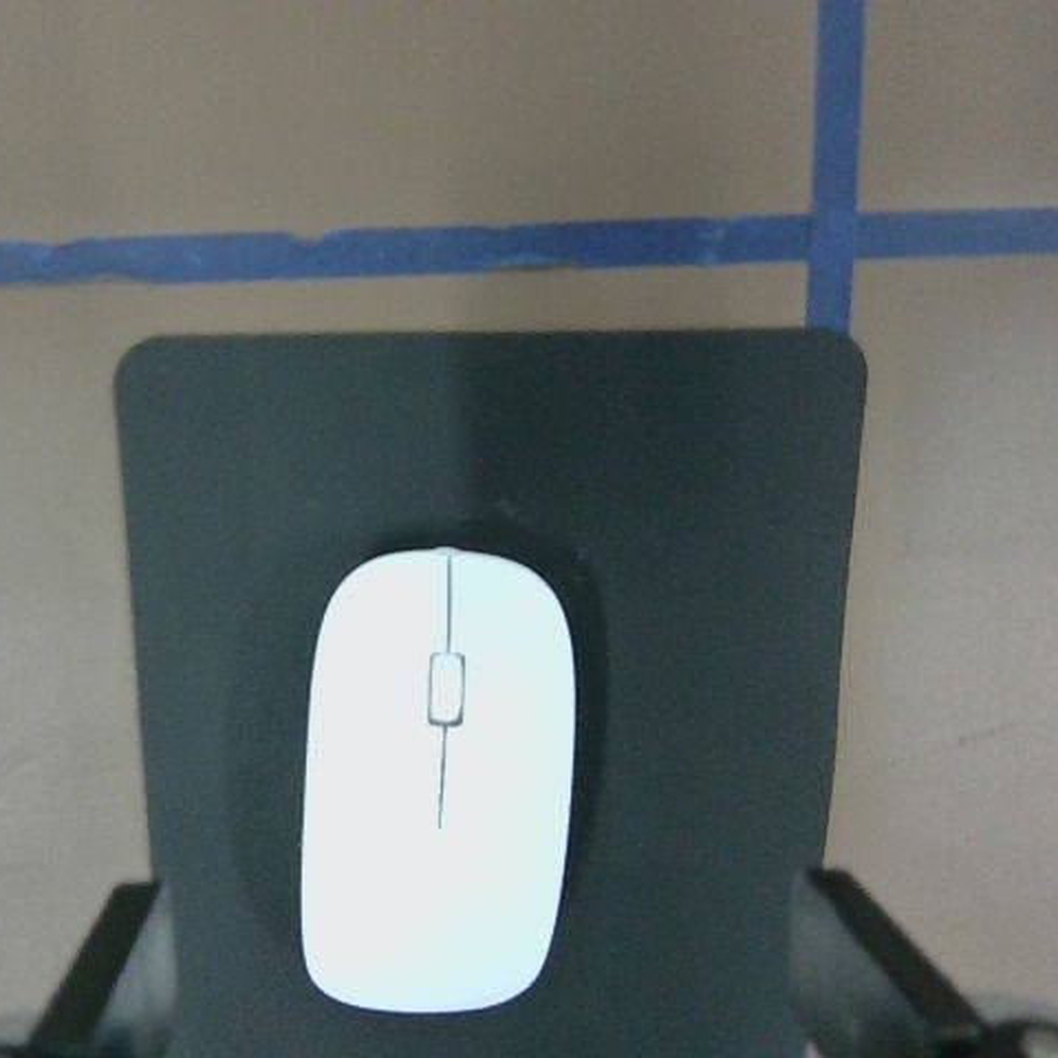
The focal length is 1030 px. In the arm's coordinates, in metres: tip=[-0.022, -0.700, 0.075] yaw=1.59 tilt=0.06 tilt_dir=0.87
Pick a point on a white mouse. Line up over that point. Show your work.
White mouse: at (441, 728)
Spot straight below the gripper: (442, 759)
Gap right in the image ≈ 0.000 m
Gap up in the image ≈ 0.007 m
Image right, in the arm's axes = (cos(yaw), sin(yaw)) = (cos(1.59), sin(1.59)) = (-0.019, 1.000)
Image up, in the arm's axes = (-sin(yaw), cos(yaw)) = (-1.000, -0.019)
Move = gap right × image right + gap up × image up = 0.000 × (-0.019, 1.000) + 0.007 × (-1.000, -0.019) = (-0.007, 0.000) m
Target = tip + move = (-0.022, -0.700) + (-0.007, 0.000) = (-0.029, -0.700) m
Distance to move = √((-0.007)² + 0.000²) = 0.007 m
Lined up before the move (within 0.02 m)? 0.007 < 0.02, so yes
